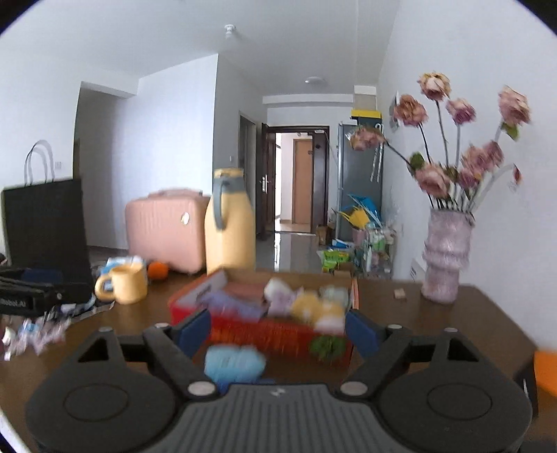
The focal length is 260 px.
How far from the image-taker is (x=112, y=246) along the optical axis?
11.711ft

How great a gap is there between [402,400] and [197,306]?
1.615 feet

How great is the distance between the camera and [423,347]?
0.085 m

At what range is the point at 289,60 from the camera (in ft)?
9.095

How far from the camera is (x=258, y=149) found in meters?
4.308

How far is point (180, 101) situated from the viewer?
275.4cm

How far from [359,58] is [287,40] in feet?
2.892

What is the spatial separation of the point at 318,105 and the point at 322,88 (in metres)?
0.546

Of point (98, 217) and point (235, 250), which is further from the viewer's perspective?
point (98, 217)

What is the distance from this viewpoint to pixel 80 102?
2919 millimetres

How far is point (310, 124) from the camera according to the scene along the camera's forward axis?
14.805 feet

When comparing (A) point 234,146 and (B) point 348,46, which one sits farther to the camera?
(A) point 234,146

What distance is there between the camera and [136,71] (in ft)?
8.479

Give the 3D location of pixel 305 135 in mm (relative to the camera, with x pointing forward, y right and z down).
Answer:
(4912, 534, -2325)

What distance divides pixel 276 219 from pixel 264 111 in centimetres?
224.8

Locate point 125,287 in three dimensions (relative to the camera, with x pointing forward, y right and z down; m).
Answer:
(0.561, -0.381, 0.094)

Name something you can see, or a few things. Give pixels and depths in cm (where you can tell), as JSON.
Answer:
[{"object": "orange", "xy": [158, 270], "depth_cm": 70.9}, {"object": "black paper bag", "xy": [45, 223]}]

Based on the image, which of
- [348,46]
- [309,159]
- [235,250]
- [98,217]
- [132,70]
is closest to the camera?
[235,250]
